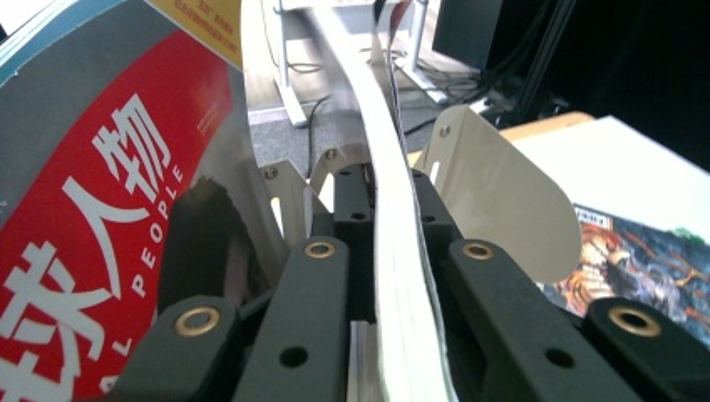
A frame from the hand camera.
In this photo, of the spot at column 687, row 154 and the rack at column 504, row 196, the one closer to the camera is the rack at column 504, row 196.
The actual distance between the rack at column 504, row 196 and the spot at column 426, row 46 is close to 238.2 cm.
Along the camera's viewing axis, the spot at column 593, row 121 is 60.3 cm out.
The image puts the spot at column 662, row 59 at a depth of 121.2 cm.
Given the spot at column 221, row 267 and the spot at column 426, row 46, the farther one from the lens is the spot at column 426, row 46.
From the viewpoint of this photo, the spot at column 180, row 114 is 14.2 cm away.
